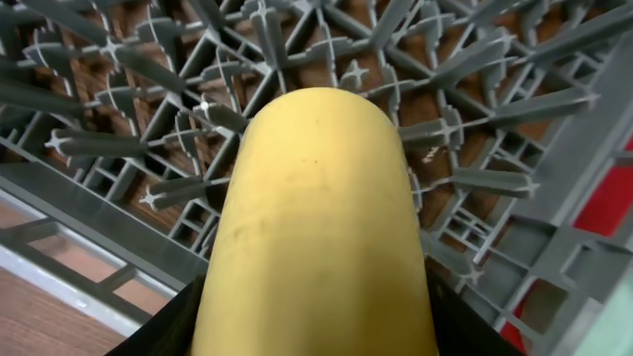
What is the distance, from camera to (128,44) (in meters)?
0.222

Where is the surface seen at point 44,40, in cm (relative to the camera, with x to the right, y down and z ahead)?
(-18.1, -9.2, 21.0)

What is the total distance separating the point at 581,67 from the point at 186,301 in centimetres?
30.0

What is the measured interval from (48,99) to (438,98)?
0.260 meters

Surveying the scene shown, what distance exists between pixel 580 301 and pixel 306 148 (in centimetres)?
16.8

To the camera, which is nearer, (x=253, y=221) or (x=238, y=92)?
(x=253, y=221)

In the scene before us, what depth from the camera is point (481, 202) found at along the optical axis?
25.3cm

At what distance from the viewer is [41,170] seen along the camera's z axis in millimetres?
214

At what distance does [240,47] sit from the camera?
224 millimetres

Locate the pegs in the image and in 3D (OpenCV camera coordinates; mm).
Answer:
(542, 107), at (128, -41, 181)

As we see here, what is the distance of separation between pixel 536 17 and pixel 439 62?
0.231ft

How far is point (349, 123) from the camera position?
0.102m

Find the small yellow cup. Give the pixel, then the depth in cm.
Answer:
[317,227], 7.8 cm

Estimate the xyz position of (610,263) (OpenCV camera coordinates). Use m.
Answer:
(0.152, 0.044, 0.164)

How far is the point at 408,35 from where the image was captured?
0.756 feet

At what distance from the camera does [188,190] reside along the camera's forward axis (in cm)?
19.5

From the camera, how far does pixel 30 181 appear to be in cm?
19.7

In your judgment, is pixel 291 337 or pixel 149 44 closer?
pixel 291 337

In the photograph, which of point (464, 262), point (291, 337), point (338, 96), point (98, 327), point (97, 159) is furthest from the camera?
point (98, 327)
